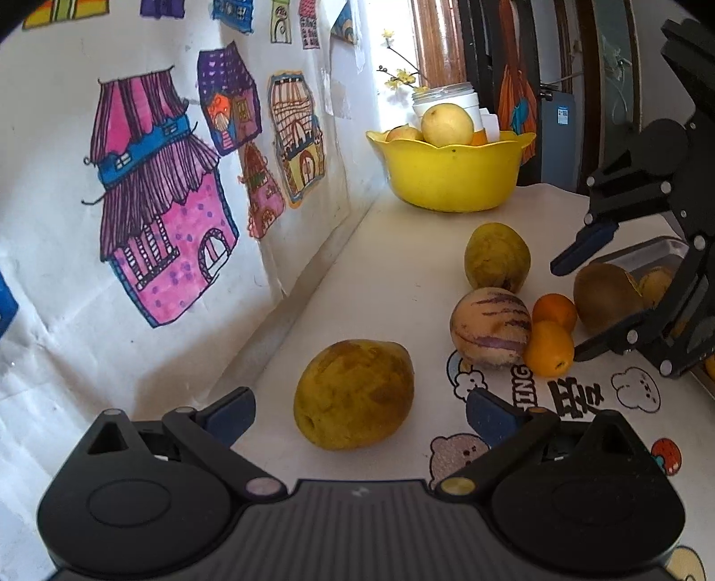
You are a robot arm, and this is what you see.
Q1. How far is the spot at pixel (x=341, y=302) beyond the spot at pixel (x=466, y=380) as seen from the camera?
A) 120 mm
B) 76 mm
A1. B

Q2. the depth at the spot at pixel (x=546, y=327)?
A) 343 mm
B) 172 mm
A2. B

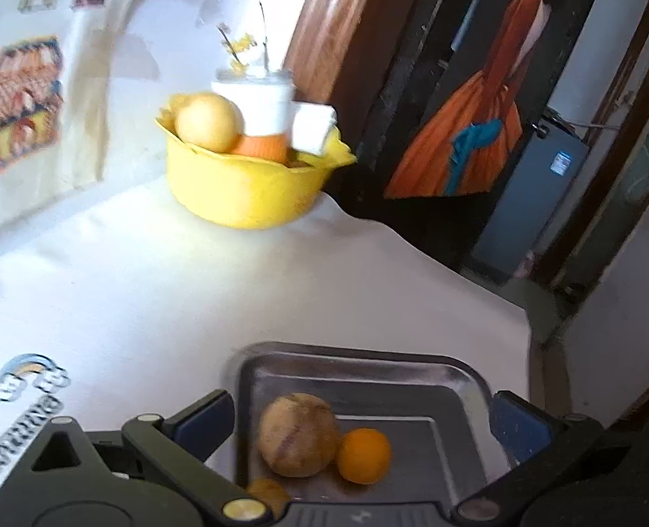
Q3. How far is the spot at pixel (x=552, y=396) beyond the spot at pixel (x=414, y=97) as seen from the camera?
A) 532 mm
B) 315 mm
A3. A

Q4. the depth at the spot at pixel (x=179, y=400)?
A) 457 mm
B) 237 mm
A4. B

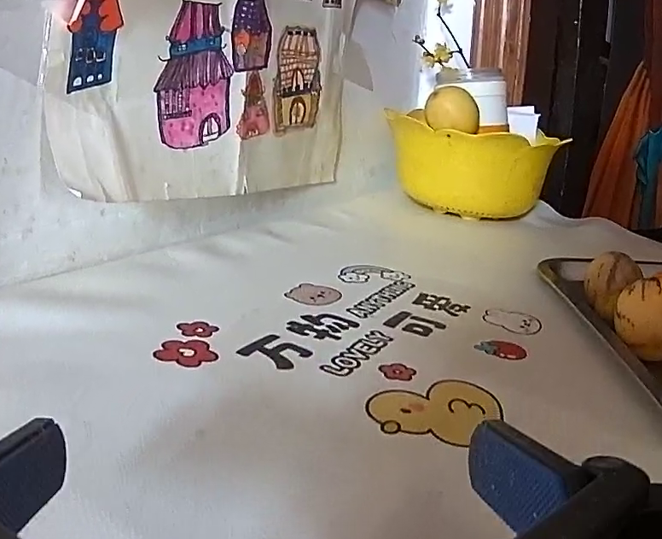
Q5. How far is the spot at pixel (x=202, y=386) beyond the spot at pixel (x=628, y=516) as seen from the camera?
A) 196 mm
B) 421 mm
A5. A

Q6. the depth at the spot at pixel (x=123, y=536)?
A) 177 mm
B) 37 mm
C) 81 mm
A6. A

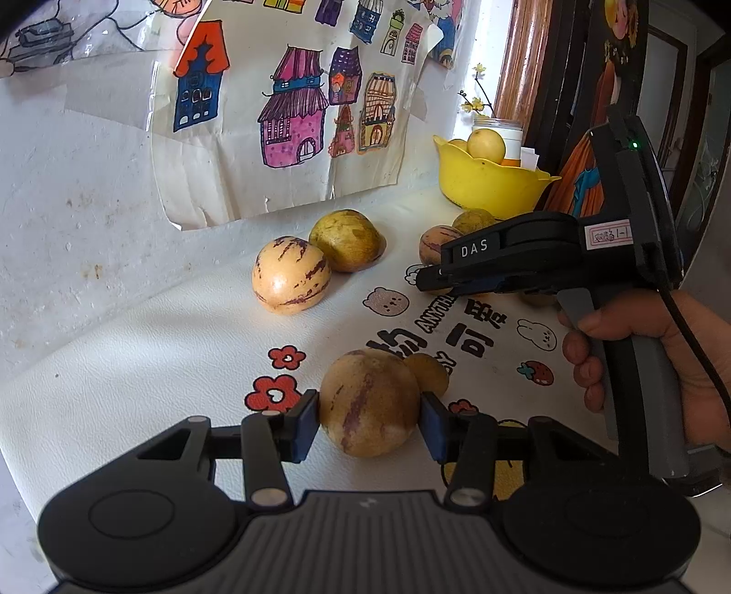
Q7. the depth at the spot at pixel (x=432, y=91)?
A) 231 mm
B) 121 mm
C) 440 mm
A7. C

